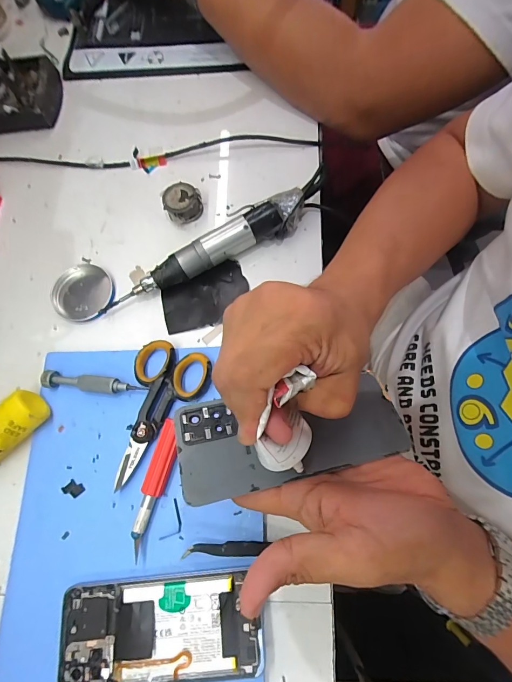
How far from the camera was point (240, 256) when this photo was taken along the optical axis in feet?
1.313

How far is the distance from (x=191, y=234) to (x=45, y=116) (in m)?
0.260

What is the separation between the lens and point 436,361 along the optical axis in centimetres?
30.4

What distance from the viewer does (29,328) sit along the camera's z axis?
0.409 metres

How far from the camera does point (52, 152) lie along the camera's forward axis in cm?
48.9

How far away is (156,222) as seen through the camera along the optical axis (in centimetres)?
44.0

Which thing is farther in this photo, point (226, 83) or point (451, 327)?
point (226, 83)

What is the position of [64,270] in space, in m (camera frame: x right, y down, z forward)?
(-0.212, -0.077, 0.424)

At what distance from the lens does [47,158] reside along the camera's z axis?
1.600 feet

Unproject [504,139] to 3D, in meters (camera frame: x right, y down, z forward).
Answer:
(0.195, -0.156, 0.273)

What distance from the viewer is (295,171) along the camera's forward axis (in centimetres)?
44.6

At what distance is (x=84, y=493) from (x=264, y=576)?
23.8 cm

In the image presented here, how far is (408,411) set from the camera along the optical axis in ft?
1.046

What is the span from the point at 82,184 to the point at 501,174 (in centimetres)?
45.3

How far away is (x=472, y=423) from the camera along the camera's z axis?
26.6 centimetres

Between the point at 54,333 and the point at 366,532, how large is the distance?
369 mm

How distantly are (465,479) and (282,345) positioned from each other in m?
0.211

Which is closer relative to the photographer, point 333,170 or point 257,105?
point 257,105

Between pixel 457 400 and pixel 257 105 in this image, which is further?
pixel 257 105

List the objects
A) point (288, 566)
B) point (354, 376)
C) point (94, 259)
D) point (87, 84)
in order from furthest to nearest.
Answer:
point (87, 84) > point (94, 259) > point (354, 376) > point (288, 566)

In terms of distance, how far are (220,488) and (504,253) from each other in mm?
266

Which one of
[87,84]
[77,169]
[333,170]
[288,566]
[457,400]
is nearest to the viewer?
[288,566]

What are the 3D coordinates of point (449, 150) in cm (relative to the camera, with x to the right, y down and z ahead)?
(17.4, -16.8, 31.5)
